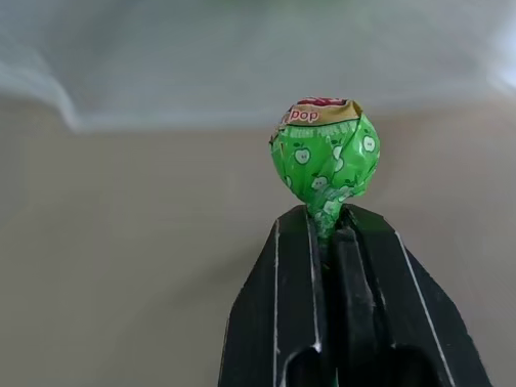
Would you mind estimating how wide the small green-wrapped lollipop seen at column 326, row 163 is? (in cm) 2.2 cm
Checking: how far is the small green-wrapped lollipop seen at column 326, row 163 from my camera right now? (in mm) 85 mm
